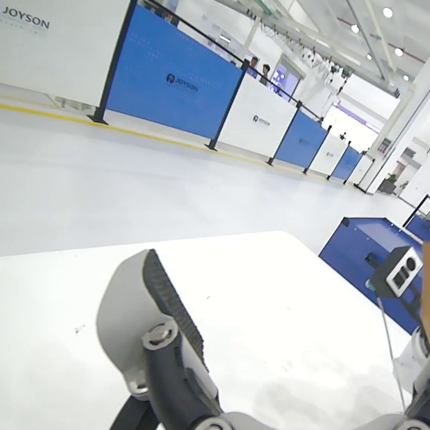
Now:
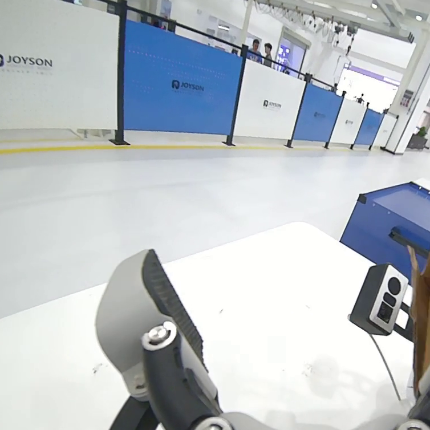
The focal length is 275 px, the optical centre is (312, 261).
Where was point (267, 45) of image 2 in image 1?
[266, 66]
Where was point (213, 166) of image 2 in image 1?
[191, 165]
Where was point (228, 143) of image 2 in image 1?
[211, 147]
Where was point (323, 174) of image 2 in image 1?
[298, 197]
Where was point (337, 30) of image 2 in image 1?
[333, 70]
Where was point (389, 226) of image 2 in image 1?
[366, 250]
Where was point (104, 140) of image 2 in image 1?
[81, 113]
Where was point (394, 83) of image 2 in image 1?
[375, 130]
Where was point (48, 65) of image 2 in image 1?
[44, 27]
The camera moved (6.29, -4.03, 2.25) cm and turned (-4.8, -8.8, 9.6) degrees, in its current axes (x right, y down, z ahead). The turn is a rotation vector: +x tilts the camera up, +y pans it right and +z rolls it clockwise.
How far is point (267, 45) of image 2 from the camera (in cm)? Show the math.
Same point in image 1: (266, 66)
Lens distortion: too large to triangulate
Estimated depth ≈ 543.3 cm
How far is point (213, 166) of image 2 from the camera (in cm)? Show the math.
Same point in image 1: (191, 165)
Lens distortion: small
Without the rotation = (191, 165) rotated by (4.8, 8.8, -9.6) degrees = (220, 163)
Parallax in x = 220 − 213 = 7 px, too small to triangulate
Estimated depth ≈ 281.8 cm
